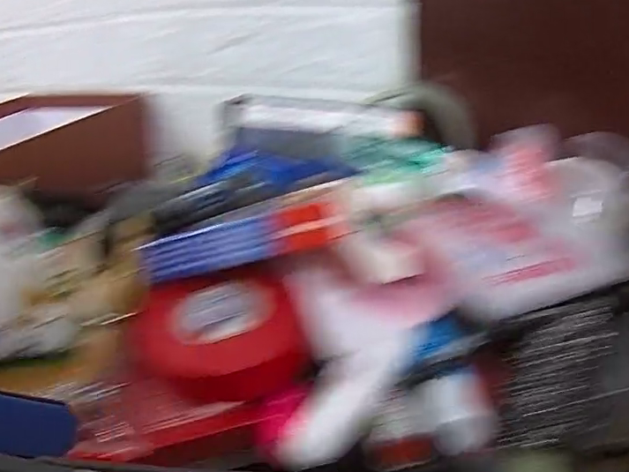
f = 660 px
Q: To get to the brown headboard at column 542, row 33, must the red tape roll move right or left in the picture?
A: right
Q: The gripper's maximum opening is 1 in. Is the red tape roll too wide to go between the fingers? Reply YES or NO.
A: YES
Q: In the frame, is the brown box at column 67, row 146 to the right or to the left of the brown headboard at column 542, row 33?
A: left
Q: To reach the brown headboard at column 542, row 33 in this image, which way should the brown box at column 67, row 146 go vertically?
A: up
